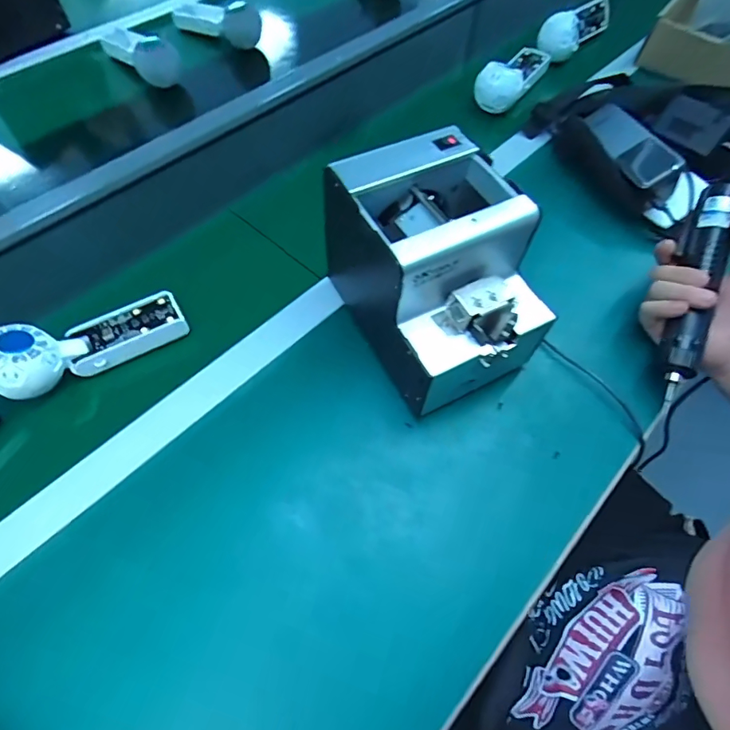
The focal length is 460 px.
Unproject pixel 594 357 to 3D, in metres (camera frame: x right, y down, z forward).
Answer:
(0.229, -0.008, 0.461)

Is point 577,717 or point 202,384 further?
point 202,384

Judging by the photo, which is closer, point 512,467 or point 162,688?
point 162,688

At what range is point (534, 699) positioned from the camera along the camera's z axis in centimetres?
35.7

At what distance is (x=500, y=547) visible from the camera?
1.323 feet

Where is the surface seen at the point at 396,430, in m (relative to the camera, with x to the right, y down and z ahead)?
(0.028, 0.059, 0.416)

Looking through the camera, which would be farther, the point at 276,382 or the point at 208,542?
the point at 276,382

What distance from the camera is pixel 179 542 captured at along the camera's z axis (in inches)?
15.13

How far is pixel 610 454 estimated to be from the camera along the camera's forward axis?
0.412m

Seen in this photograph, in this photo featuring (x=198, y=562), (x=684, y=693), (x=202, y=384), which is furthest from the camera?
(x=202, y=384)

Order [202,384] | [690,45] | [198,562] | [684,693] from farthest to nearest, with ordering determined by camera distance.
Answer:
[690,45] > [202,384] > [198,562] > [684,693]

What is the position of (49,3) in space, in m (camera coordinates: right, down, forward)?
(-0.508, -0.581, 0.743)

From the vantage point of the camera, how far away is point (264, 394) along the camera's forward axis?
0.425m

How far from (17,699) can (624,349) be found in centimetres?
56.8

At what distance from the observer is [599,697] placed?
12.78 inches

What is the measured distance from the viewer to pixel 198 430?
404 mm

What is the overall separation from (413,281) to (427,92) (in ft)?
1.695

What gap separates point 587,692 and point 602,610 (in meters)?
0.062

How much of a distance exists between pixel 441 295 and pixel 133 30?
0.774 metres

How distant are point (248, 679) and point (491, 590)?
0.680ft

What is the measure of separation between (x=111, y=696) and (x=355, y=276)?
1.281 ft

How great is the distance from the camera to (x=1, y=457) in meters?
0.429

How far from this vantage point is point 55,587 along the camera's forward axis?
345mm
